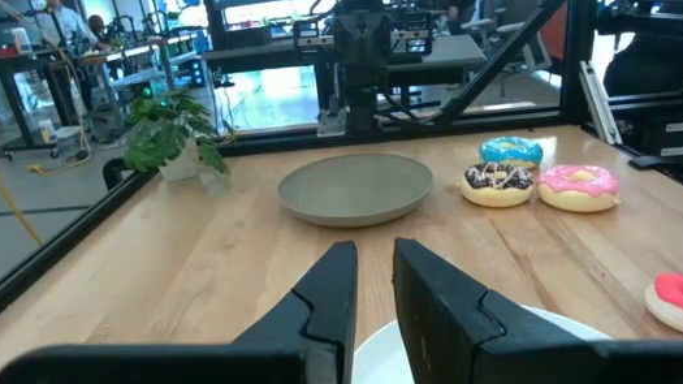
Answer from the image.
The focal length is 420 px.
Which way, and how far, should the hand shift sideways to be centered on the tiny brown donut located at (497, 184)?

17.8 centimetres to the right

please estimate depth for the tiny brown donut located at (497, 184)

47.9 centimetres

